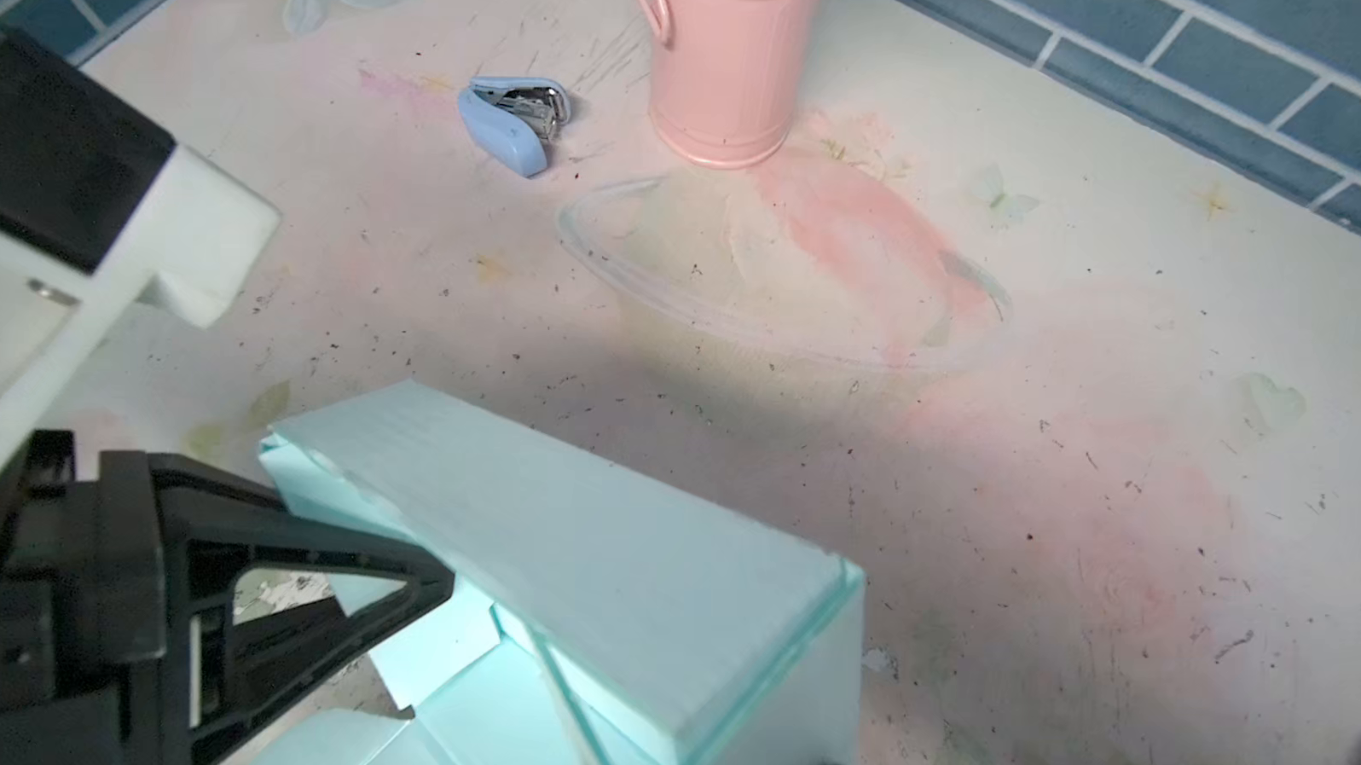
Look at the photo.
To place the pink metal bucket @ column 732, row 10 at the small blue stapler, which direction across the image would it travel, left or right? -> left
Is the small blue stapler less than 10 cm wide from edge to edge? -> yes
